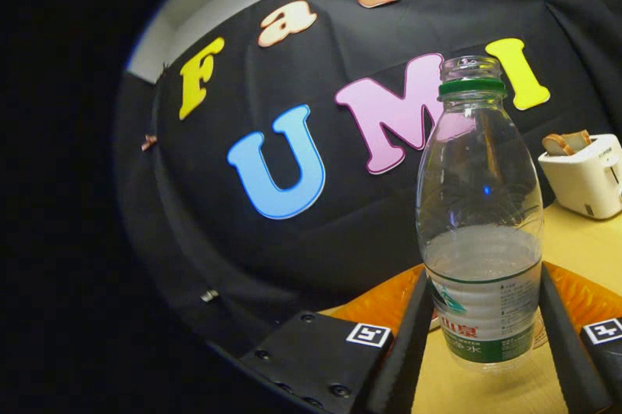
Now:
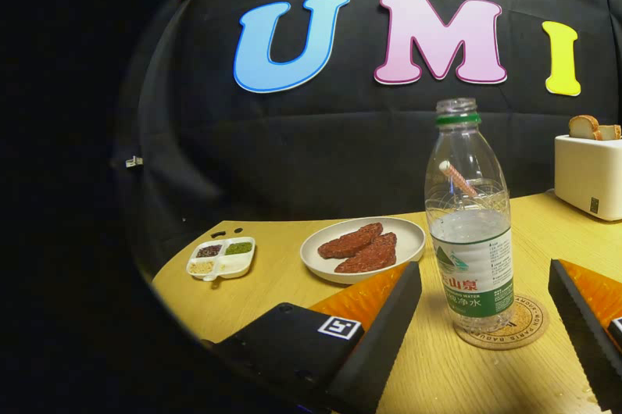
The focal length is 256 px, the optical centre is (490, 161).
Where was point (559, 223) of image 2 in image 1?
[564, 233]
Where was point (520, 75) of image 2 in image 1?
hidden
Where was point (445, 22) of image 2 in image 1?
[400, 94]
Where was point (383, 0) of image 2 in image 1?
[337, 98]
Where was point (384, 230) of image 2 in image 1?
hidden
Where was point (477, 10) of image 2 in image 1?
[422, 68]
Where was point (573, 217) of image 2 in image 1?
[576, 223]
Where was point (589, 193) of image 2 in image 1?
[581, 200]
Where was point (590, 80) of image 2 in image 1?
[554, 78]
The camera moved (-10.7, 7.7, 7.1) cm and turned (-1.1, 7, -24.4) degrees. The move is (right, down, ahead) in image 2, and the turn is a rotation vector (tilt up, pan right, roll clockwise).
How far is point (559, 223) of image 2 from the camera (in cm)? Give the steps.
In image 1: (564, 233)
Lens distortion: too large to triangulate
Depth by eye ≈ 45.1 cm
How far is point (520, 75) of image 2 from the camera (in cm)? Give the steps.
In image 1: hidden, so can't triangulate
Depth by eye ≈ 68.9 cm
